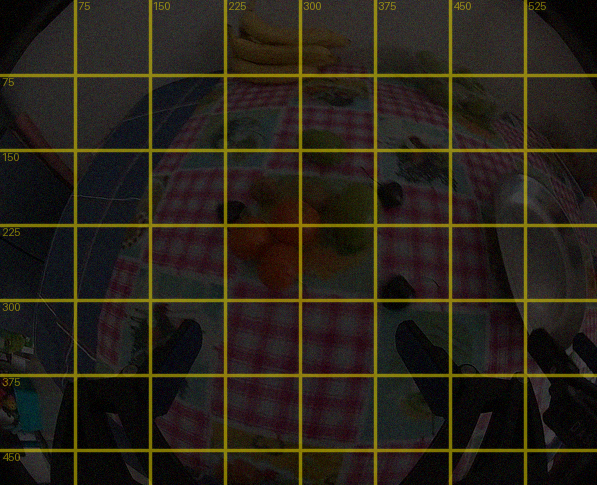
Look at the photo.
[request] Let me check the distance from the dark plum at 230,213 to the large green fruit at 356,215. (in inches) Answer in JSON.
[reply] {"value_in": 4.4}
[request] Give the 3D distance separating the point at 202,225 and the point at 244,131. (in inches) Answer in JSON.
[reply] {"value_in": 5.7}
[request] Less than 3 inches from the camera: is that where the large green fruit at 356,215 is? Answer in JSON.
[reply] {"value": false}
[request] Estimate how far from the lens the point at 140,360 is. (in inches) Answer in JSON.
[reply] {"value_in": 6.8}
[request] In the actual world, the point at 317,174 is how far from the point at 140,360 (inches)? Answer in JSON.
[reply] {"value_in": 10.5}
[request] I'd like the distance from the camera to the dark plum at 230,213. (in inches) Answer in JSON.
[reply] {"value_in": 7.9}
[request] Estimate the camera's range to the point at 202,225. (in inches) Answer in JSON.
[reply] {"value_in": 8.7}
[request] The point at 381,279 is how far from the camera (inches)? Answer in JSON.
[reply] {"value_in": 7.3}
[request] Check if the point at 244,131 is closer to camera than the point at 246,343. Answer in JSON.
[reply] {"value": false}
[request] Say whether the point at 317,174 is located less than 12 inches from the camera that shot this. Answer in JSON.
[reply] {"value": true}
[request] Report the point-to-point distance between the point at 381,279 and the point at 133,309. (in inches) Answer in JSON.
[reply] {"value_in": 9.8}
